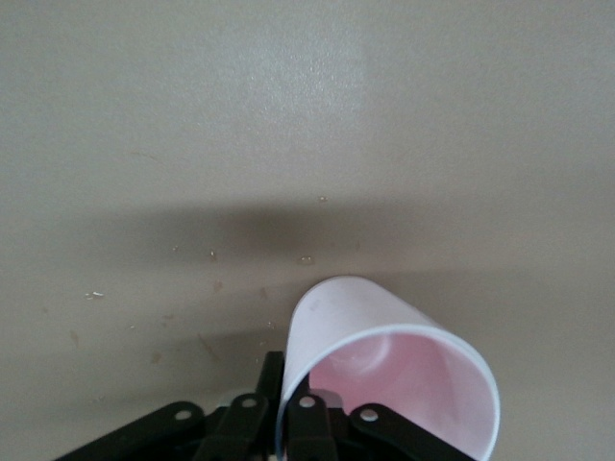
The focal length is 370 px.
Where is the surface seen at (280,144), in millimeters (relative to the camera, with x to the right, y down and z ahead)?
(-15, -44, 181)

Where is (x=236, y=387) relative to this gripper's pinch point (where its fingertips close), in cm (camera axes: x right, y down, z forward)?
(-3.1, 2.4, 4.4)

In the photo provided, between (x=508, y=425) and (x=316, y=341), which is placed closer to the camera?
(x=316, y=341)

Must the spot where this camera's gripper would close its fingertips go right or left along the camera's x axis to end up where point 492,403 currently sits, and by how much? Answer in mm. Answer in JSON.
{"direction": "right", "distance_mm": 76}

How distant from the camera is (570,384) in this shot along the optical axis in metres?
0.225

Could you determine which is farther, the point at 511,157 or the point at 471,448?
the point at 511,157

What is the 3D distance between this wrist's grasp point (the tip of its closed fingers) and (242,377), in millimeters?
54

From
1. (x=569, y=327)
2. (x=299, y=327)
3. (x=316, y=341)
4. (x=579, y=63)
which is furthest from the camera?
(x=569, y=327)

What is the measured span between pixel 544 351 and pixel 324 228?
15.2cm

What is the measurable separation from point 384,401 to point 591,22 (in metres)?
0.209

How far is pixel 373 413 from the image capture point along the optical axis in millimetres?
109

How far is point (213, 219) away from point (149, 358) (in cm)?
8.5

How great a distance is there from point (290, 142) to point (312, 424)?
4.92 inches

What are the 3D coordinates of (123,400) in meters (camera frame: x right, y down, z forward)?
(-0.104, 0.092, 0.205)

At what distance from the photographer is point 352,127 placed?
0.182m

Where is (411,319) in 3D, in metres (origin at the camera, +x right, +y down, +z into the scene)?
(0.038, 0.032, 0.139)

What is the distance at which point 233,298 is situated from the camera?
196 millimetres

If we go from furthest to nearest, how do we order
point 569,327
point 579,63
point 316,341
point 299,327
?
point 569,327 > point 579,63 > point 299,327 > point 316,341

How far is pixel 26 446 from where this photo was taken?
0.206m

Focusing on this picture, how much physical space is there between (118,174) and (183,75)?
0.056m

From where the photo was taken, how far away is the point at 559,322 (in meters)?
0.215

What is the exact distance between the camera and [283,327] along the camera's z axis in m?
0.202

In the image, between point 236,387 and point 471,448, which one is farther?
point 236,387

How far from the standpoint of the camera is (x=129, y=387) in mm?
203

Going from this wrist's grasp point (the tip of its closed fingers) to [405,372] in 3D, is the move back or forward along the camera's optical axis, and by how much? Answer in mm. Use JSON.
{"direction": "forward", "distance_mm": 20}

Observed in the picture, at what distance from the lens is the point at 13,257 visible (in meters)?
0.183

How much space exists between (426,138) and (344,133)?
41 mm
